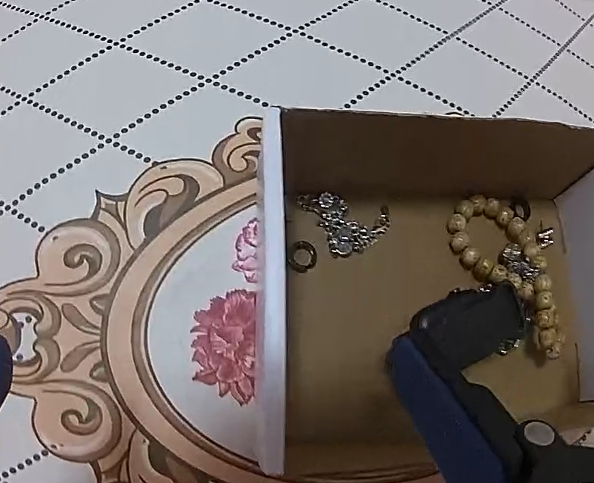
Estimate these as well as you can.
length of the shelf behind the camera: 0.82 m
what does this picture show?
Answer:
a black and blue gripper is reaching into an open cardboard box holding a beaded string, silvery jewelry and a dark ring, on a surface with a floral and scroll pattern.
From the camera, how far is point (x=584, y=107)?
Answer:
0.273 metres.
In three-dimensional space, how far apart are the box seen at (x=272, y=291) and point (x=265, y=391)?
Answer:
0.029 metres.
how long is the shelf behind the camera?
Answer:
the shelf behind the camera is 0.82 m long.
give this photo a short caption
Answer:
gripper reaching into a box of jewelry
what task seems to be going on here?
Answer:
picking up or placing jewelry in a box
